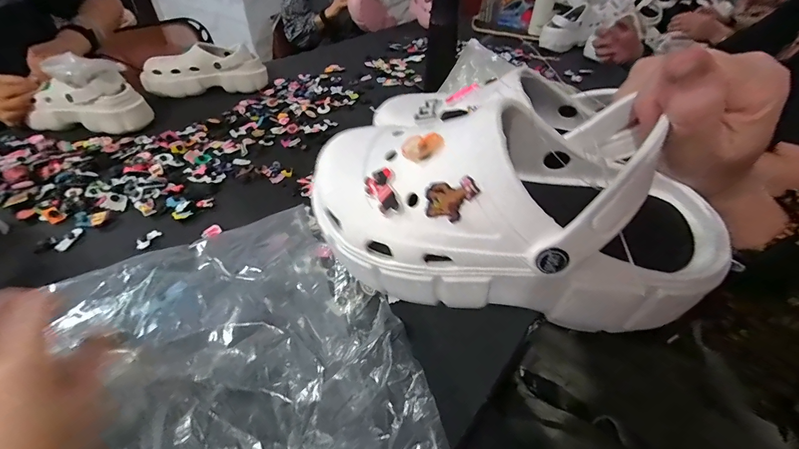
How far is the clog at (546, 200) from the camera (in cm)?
20.8
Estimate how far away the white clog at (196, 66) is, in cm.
85.3
